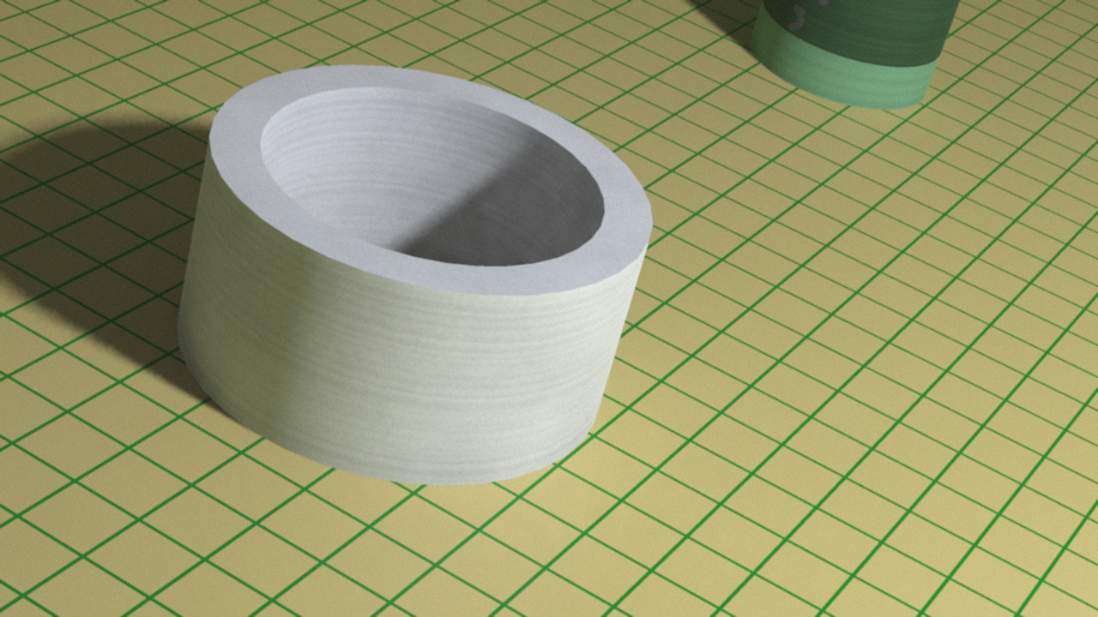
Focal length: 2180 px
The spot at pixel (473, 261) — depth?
0.523 m.
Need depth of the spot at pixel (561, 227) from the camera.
0.501 m.
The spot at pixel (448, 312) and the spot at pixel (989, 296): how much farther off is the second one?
0.155 m.
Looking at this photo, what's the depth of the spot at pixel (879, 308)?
0.568 m.
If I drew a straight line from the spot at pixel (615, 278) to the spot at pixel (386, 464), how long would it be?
0.061 m.
